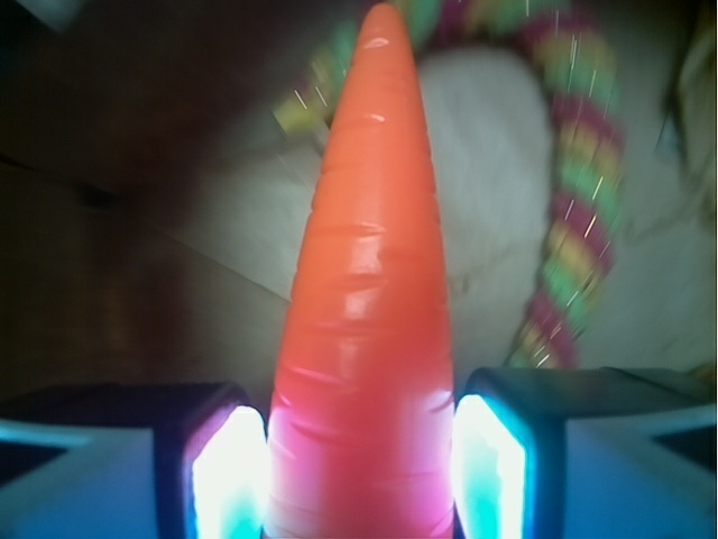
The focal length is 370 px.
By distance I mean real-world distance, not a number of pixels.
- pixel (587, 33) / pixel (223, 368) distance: 16.0 centimetres
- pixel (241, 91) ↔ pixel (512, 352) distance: 12.2 centimetres
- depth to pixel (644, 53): 10.8 centimetres
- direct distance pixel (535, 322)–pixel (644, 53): 9.7 centimetres
